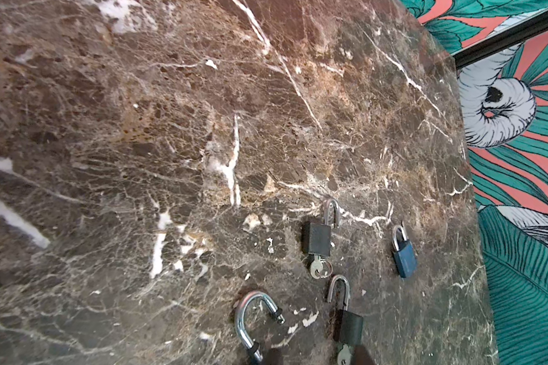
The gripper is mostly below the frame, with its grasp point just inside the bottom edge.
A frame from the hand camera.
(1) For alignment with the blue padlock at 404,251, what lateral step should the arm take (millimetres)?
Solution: 123 millimetres to the right
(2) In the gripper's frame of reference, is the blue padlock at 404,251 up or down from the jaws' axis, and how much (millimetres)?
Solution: 145 millimetres down
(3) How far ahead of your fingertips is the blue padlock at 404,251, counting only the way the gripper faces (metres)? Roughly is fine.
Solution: approx. 0.25 metres
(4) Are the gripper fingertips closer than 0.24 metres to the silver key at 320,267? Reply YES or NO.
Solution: YES
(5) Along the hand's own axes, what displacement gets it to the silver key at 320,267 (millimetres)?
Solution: 9 millimetres to the right, 94 millimetres down, 157 millimetres forward
